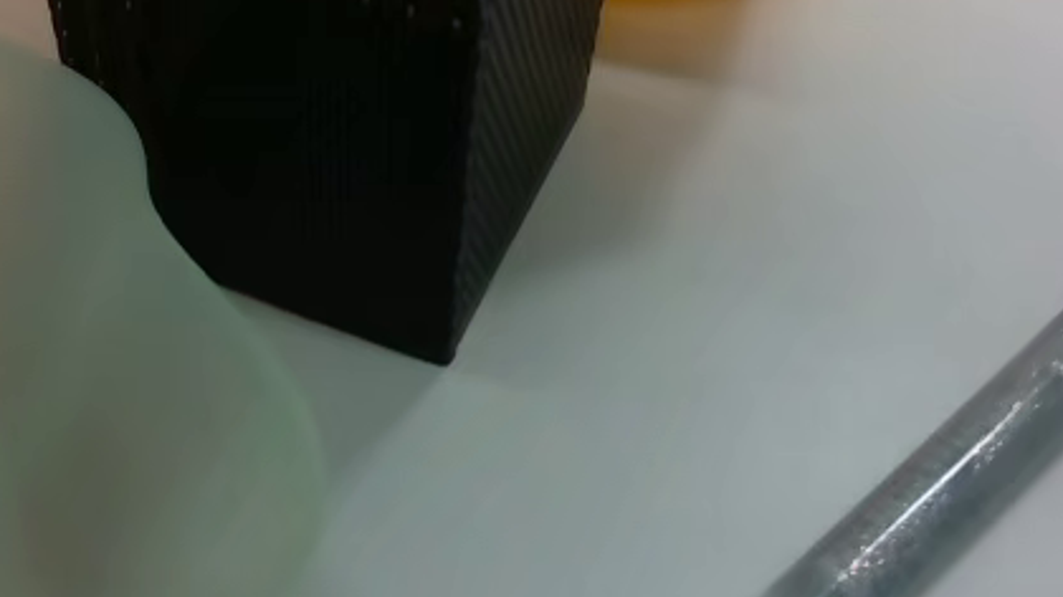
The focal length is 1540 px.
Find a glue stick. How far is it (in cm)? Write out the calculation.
Pixel: (935, 504)
Edges: (909, 456), (985, 530)
Size in the image = √((985 - 909)² + (530 - 456)²) = 106 px
Actual size ≈ 1.7 cm
Distance = focal length · actual size / size in the image = 1540 · 1.7 / 106 = 24.7 cm
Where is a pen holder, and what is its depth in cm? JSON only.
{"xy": [342, 31], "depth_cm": 21.6}
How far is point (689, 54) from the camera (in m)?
0.315
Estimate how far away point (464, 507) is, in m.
0.255
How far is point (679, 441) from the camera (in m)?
0.262
